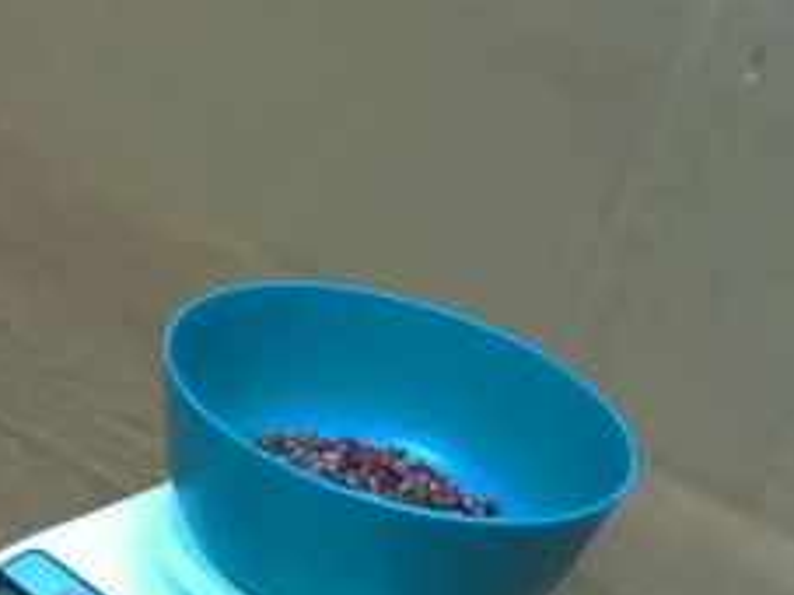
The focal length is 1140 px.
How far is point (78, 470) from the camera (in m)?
0.48
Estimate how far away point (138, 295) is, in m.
0.67
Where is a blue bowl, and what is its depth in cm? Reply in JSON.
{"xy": [316, 358], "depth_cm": 46.4}
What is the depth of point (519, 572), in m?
0.35
